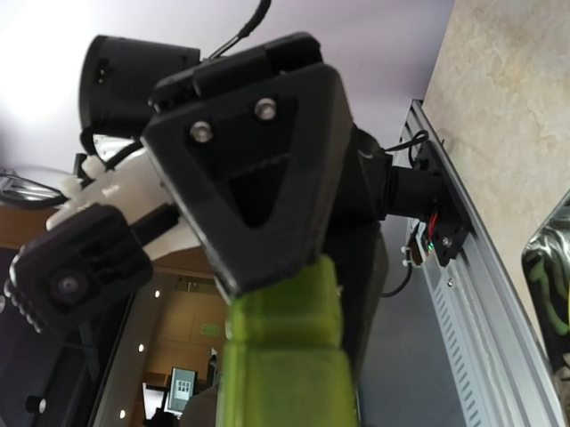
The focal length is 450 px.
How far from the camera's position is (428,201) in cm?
54.6

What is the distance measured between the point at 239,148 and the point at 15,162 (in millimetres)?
867

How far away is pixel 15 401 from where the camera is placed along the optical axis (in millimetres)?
3812

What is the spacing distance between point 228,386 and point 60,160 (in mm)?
861

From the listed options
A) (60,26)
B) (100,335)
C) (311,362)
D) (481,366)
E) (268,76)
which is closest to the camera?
(311,362)

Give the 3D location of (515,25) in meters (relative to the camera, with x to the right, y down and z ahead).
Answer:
(0.241, -0.194, 0.416)

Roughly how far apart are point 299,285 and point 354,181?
0.259 feet

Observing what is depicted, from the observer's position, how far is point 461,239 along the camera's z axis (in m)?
0.479

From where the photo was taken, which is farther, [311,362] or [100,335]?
[100,335]

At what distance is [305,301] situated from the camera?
8.9cm

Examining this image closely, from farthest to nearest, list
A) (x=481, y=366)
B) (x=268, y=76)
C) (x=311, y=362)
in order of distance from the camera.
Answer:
(x=481, y=366), (x=268, y=76), (x=311, y=362)

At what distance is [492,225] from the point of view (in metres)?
0.427

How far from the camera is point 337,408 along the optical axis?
2.92 inches

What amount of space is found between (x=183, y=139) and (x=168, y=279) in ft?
21.096

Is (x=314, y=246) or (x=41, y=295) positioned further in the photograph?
(x=41, y=295)

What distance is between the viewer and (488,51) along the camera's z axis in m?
0.473

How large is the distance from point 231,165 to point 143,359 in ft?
19.460

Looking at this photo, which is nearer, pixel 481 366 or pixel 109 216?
pixel 109 216

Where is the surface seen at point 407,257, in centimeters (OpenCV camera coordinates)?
(17.8, 6.2, 62.5)

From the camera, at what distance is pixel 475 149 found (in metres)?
0.486

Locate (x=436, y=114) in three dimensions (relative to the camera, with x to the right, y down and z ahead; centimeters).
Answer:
(22.0, -14.0, 61.4)

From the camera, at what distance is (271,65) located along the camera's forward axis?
14.9 cm

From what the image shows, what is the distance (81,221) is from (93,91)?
0.264 feet
